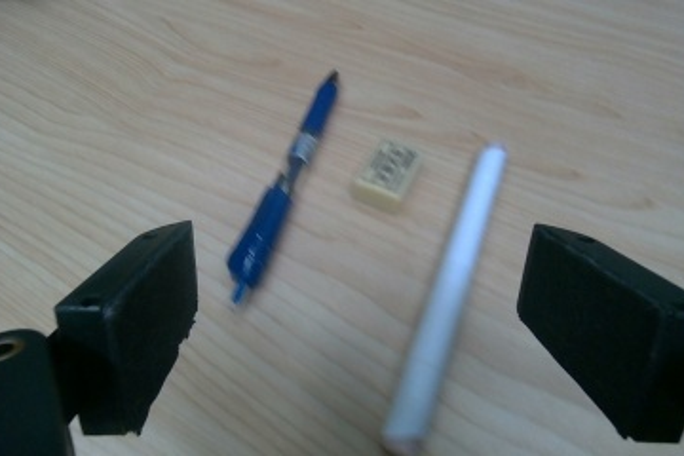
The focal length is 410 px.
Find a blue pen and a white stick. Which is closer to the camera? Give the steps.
Blue pen: pixel (251, 251), depth ≈ 16.6 cm
White stick: pixel (405, 432), depth ≈ 12.7 cm
Depths: 12.7 < 16.6
Closer to the camera: white stick
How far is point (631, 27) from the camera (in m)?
0.280
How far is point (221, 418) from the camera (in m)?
0.139
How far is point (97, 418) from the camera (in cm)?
6.5
